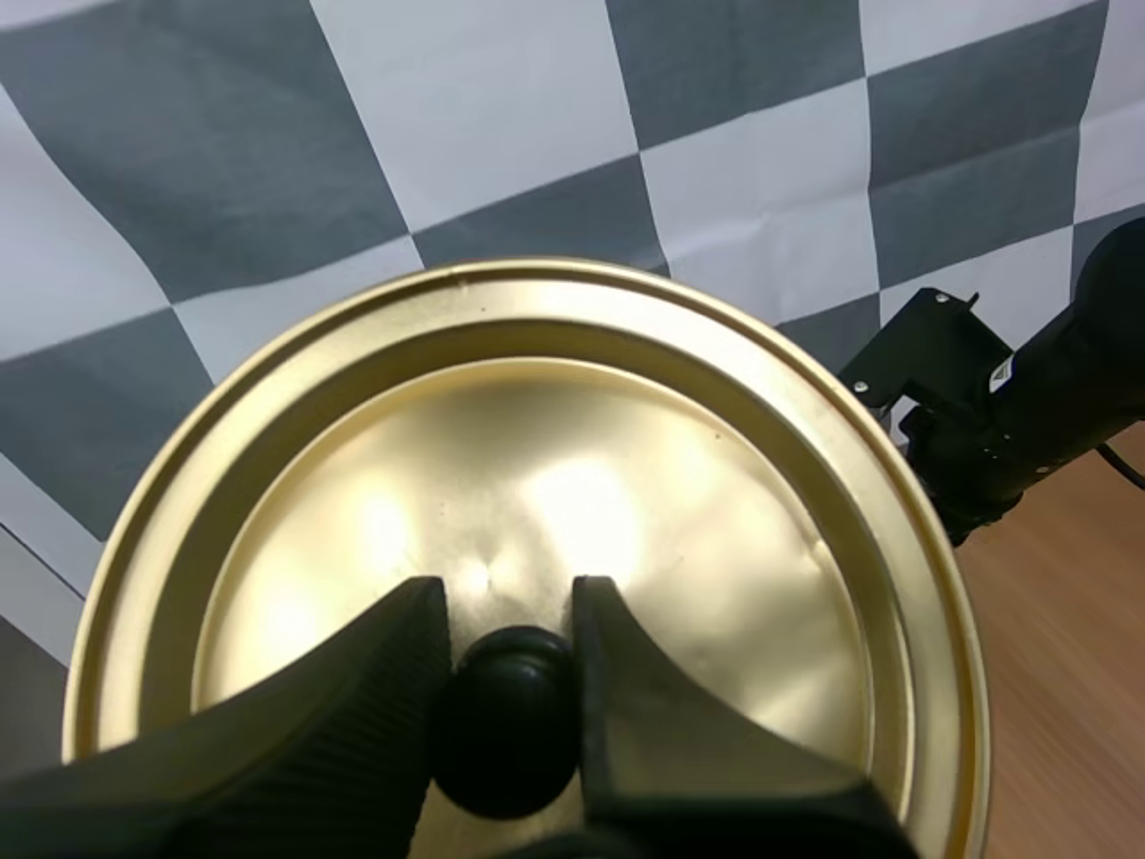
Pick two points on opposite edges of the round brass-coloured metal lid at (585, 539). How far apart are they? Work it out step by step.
Actual size: about 17.0 cm
Opposite edges: (138, 488), (959, 582)
Size in the image = sqrt((959 - 138)^2 + (582 - 488)^2) = 826 px
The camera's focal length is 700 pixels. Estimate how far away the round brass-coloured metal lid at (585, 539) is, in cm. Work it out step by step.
Distance = focal length * actual size / size in the image = 700 * 17.0 / 826 = 14.4 cm
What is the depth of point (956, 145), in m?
0.489
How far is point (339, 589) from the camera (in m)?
0.150
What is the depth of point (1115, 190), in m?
0.531
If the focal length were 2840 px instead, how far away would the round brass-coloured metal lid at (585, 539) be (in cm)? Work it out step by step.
Distance = focal length * actual size / size in the image = 2840 * 17.0 / 826 = 58.5 cm
